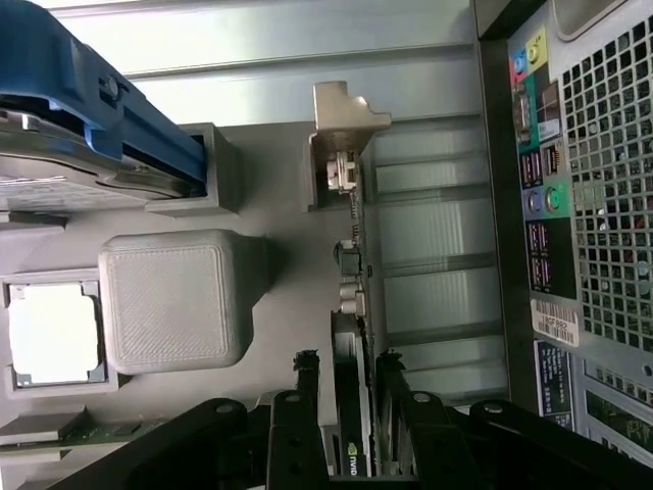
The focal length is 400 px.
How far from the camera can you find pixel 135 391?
0.723ft

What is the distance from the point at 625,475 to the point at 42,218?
0.793 feet

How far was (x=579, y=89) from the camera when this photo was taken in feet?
0.53

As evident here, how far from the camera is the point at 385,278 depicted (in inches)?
8.99

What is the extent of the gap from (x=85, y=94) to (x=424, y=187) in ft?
0.59

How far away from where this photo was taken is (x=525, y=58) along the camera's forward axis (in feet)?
0.64

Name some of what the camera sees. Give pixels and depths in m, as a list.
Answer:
- computer case [592, 204]: 0.161 m
- hard drive [101, 111]: 0.089 m
- ribbed metal worktop [305, 60]: 0.223 m
- slim green memory stick [82, 436]: 0.201 m
- square processor [54, 332]: 0.203 m
- gpu [355, 326]: 0.149 m

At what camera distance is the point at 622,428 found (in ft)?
0.59

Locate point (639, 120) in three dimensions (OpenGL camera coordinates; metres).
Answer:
(0.106, 0.044, -0.135)

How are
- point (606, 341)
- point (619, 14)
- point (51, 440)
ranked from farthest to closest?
point (51, 440)
point (606, 341)
point (619, 14)

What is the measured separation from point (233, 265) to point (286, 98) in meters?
0.17

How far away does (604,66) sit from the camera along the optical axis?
0.15m

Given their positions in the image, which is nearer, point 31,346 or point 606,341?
point 606,341

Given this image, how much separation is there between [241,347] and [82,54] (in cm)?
6.8

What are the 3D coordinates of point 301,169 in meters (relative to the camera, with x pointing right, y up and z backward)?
(-0.013, 0.044, -0.219)

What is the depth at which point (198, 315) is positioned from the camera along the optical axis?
3.15 inches

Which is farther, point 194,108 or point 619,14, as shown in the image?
point 194,108

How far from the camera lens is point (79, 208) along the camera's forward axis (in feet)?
0.65
